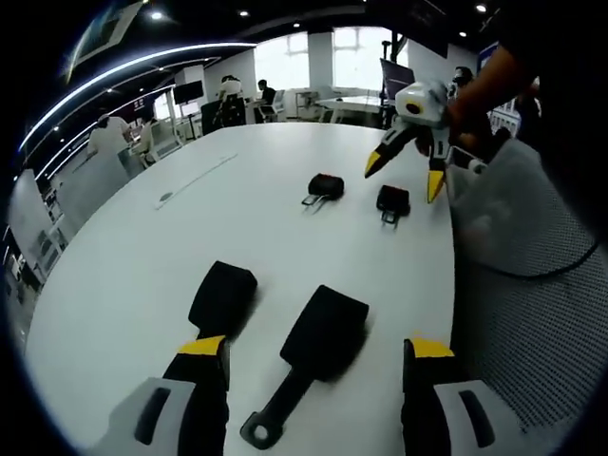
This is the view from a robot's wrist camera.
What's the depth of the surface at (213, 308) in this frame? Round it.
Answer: I'd estimate 0.16 metres.
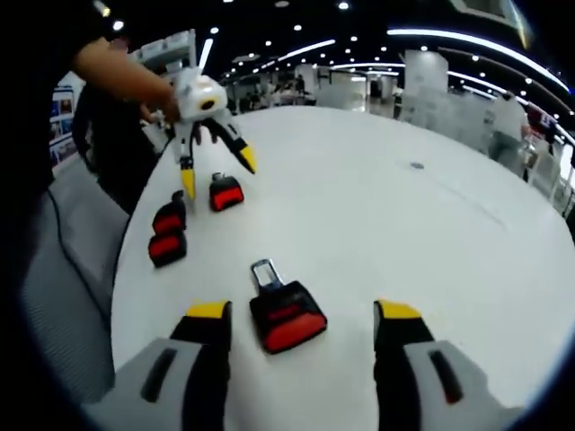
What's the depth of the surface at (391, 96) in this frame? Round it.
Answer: I'd estimate 3.83 metres.
